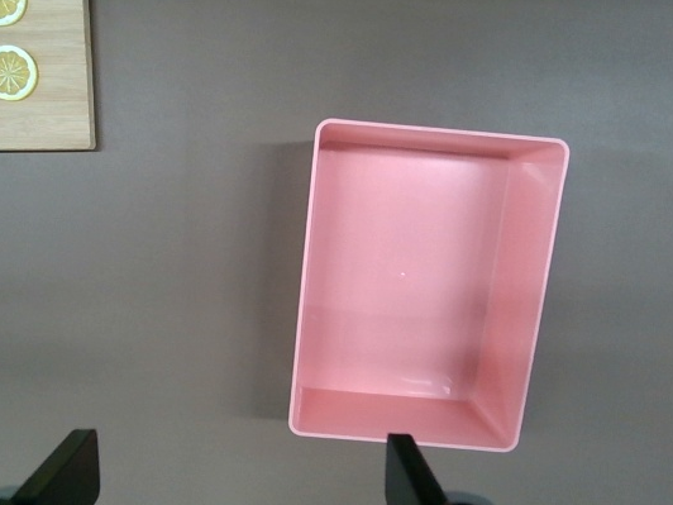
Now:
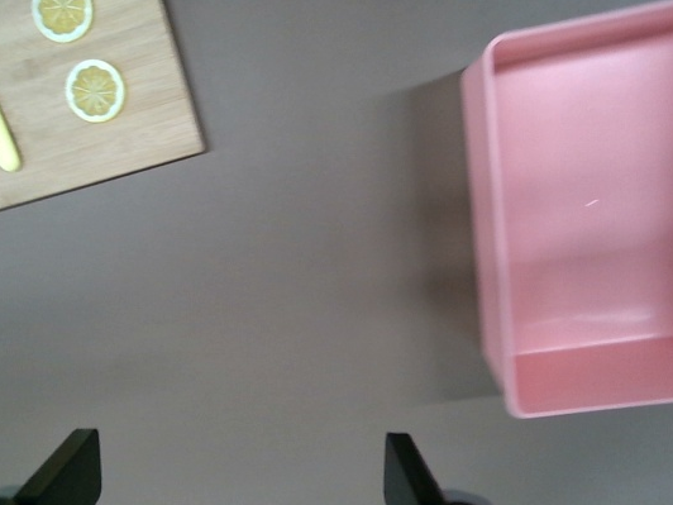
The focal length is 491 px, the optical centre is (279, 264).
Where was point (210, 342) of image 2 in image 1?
[60, 318]
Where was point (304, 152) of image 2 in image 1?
[179, 173]
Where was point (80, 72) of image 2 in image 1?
[0, 53]
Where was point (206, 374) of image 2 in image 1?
[50, 346]
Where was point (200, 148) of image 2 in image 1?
[91, 146]
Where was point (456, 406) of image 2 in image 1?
[263, 425]
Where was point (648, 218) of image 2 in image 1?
[444, 298]
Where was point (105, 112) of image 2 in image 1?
[14, 92]
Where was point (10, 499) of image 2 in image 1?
on the gripper
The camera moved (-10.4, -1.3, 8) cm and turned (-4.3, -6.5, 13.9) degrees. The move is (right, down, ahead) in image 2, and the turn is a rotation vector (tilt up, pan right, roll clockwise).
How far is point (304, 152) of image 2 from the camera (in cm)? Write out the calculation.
Same point in image 1: (179, 173)
Lens distortion: small
With the camera's turn undone = (179, 173) rotated by (4.3, 6.5, -13.9) degrees = (211, 157)
Shift in x = 211 − 304 = -93 px
Pixels from centre = 211 − 279 = -68 px
Depth = (focal length × move right − pixels from centre × move ahead) / shift = (491 × (-10.4) − (-68) × 8) / (-93) = (-5106.4 − (-544)) / (-93) = -4562.4 / (-93) = 49.1 cm
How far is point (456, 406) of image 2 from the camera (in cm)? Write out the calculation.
Same point in image 1: (263, 425)
Lens distortion: small
With the camera's turn undone = (263, 425) rotated by (4.3, 6.5, -13.9) degrees = (352, 379)
Shift in x = 352 − 456 = -104 px
Pixels from centre = 352 − 279 = 73 px
Depth = (focal length × move right − pixels from centre × move ahead) / shift = (491 × (-10.4) − 73 × 8) / (-104) = (-5106.4 − 584) / (-104) = -5690.4 / (-104) = 54.7 cm
